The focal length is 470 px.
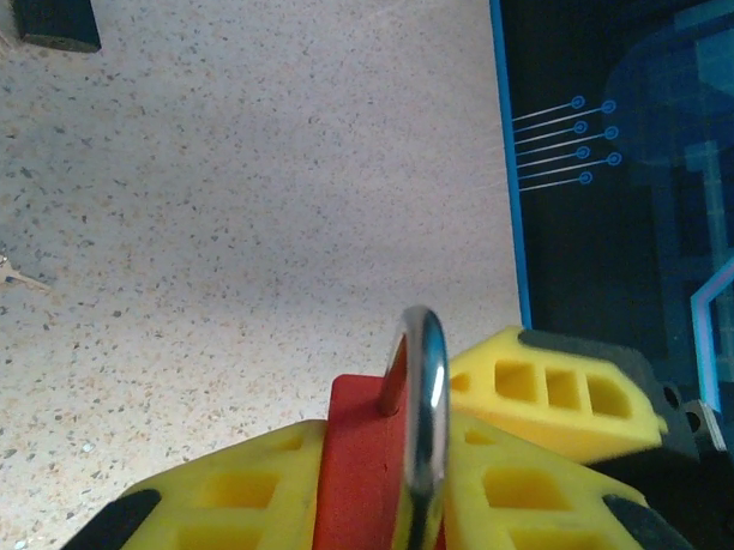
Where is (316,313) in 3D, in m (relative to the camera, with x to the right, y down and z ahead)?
(-0.037, 0.028, 0.339)

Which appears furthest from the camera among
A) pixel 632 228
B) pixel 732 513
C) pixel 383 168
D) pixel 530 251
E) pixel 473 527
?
pixel 530 251

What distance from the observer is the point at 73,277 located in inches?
8.53

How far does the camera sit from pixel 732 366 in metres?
0.561

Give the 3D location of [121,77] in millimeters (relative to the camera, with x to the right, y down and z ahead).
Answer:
(-128, -103, 242)

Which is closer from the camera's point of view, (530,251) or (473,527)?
(473,527)

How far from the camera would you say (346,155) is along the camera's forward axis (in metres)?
0.381

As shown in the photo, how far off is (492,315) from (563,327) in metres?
0.172

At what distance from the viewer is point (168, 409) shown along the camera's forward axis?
0.247m

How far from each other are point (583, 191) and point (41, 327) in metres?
0.658

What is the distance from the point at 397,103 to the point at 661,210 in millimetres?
395

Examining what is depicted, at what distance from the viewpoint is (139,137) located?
0.811 ft

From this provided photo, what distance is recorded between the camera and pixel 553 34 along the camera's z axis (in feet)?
2.229

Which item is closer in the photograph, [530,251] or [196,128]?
[196,128]

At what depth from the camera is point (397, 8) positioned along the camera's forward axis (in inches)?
18.27

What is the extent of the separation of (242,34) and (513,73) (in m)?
0.538

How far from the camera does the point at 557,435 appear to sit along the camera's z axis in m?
0.111
